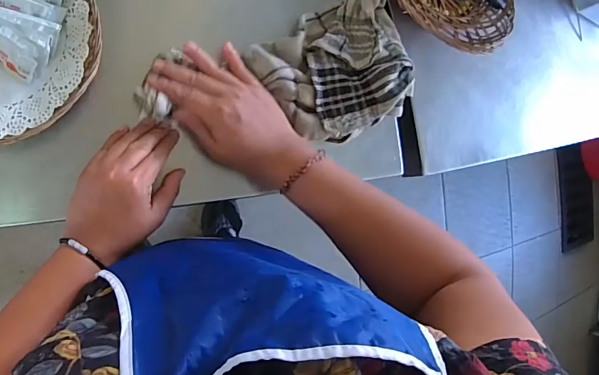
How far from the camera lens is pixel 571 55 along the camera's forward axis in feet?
2.340

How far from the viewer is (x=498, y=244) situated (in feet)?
5.703

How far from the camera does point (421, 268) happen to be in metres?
0.363

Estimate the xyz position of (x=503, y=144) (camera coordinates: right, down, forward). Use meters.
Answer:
(0.305, -0.058, 0.600)

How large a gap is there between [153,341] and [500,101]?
57.3cm

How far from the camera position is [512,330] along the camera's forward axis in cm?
31.1

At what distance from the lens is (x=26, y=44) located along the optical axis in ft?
1.094

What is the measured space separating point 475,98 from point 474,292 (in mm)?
331

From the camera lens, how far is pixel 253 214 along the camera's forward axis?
1.308 m

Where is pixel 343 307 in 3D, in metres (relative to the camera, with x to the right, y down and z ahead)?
(0.027, 0.067, 0.243)

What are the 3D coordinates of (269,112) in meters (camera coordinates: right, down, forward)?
(-0.028, -0.070, 0.410)

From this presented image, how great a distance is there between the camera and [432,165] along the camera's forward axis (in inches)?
21.45

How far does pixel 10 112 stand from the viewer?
13.50 inches

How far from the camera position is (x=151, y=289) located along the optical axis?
11.56 inches
